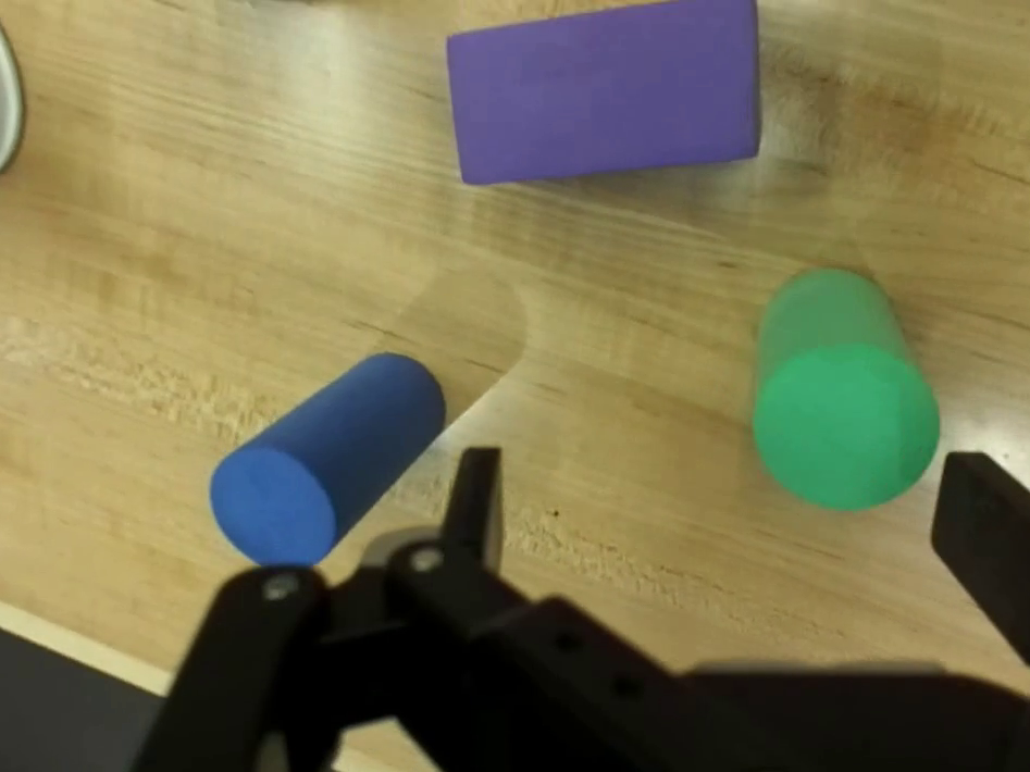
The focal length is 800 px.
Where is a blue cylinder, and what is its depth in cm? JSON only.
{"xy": [312, 461], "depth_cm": 21.5}
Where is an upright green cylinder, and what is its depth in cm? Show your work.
Location: (846, 426)
Edges: (752, 433), (908, 355)
Apparent span = √((908 − 752)² + (433 − 355)²) = 174 px
Actual span ≈ 3.6 cm
Distance from the camera = focal length × actual span / apparent span = 800 × 3.6 / 174 = 16.6 cm
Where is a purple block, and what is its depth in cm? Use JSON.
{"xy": [605, 92], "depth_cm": 19.3}
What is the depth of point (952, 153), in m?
0.215
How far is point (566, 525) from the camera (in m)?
0.290
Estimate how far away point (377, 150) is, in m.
0.255
